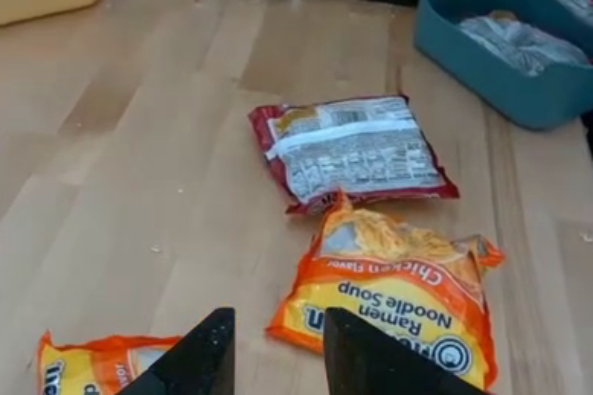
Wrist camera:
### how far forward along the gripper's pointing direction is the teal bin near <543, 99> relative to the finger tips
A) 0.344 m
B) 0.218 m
A) 0.344 m

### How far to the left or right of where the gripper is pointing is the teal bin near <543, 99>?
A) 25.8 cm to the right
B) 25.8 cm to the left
A) 25.8 cm to the right

